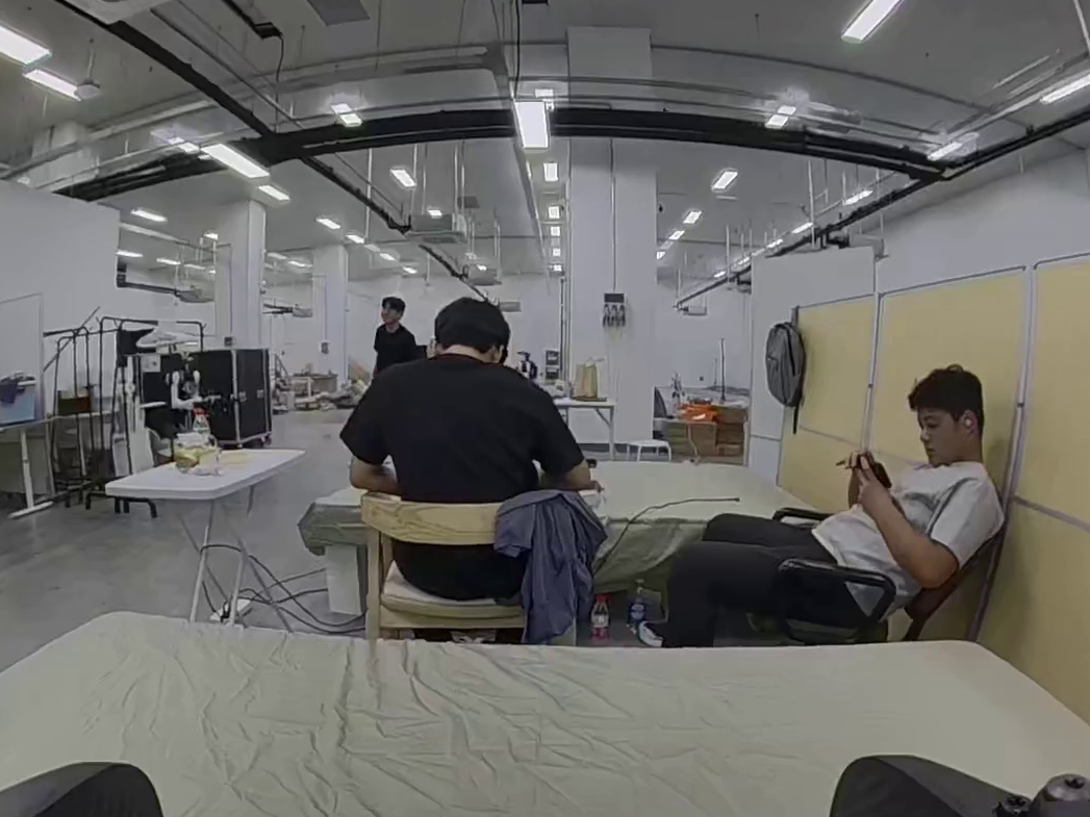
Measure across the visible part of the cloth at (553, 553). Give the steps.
Physical span ≈ 33.4 cm
Edges: (533, 492), (578, 624)
Span in the image = √((578 - 533)² + (624 - 492)²) = 139 px
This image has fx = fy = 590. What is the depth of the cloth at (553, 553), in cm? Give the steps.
Distance from the camera = focal length · physical span / span in the image = 590 · 33.4 / 139 = 141.8 cm
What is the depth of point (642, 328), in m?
6.397
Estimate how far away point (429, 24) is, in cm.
554.8
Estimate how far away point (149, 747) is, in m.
0.718
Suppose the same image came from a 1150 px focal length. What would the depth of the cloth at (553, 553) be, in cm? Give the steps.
Distance from the camera = focal length · physical span / span in the image = 1150 · 33.4 / 139 = 276.3 cm
